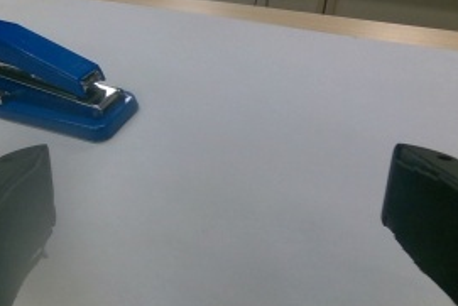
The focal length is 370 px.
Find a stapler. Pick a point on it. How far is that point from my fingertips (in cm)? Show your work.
Where the fingertips would meet: at (214, 156), depth ≈ 11.2 cm
Stapler: at (38, 87), depth ≈ 25.4 cm
Ahead = object depth − fingertip depth = 25.4 − 11.2 = 14.2 cm
Right of the fingertips ≈ -11.1 cm
Down from the fingertips ≈ -3.9 cm
Straight-line distance = √(ahead² + right² + down²) = √(14.2² + (-11.1)² + (-3.9)²) = 18.4 cm
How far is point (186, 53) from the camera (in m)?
0.333
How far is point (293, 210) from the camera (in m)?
0.188
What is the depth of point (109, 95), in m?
0.249
